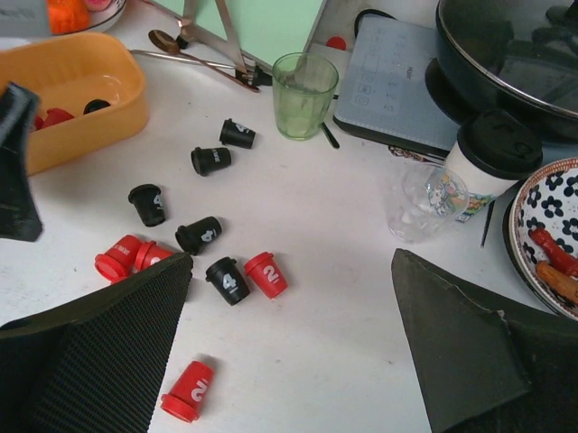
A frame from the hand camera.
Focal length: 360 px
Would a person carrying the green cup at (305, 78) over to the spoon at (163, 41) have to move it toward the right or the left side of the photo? left
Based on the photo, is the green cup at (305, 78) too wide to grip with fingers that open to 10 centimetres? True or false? false
